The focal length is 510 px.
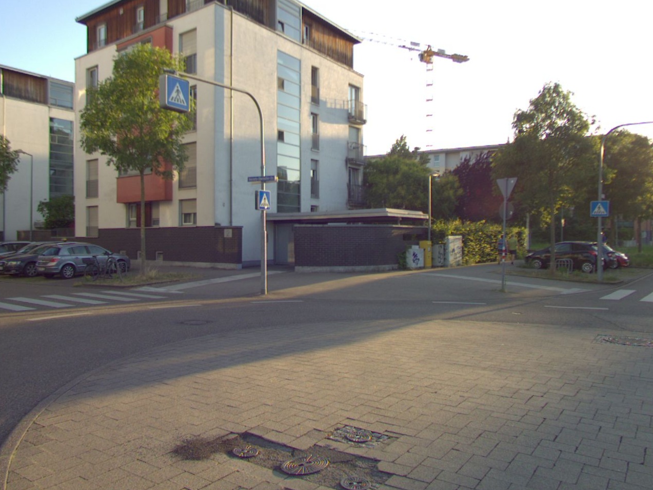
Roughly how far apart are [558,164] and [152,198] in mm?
18691

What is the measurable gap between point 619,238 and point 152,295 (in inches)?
2862

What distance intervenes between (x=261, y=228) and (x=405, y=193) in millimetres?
9728

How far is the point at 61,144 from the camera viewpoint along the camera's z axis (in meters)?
44.1

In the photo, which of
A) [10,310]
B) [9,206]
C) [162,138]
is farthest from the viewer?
[9,206]

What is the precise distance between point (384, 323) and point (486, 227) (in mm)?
22575

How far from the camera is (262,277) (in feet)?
67.2

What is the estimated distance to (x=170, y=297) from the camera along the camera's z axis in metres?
15.3

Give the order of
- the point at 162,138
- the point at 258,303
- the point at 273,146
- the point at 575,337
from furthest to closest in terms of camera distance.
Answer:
the point at 273,146 > the point at 162,138 > the point at 258,303 > the point at 575,337

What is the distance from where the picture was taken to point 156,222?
26899mm

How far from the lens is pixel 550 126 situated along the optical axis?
22.0 m

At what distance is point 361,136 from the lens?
35963 millimetres

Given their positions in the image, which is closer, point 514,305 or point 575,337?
point 575,337

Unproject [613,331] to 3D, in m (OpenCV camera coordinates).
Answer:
(5.29, 1.56, 10.17)

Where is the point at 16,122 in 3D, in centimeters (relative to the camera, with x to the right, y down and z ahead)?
(-2527, -970, 3910)

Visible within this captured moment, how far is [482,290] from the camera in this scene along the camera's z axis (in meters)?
18.1

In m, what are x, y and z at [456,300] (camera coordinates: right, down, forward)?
(3.88, 1.61, 16.00)

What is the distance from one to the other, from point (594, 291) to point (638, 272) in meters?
11.2

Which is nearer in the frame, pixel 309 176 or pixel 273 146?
pixel 273 146

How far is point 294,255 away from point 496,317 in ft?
51.9

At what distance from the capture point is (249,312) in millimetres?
12148

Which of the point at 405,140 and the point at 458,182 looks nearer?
the point at 458,182

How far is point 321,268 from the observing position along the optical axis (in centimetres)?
2156
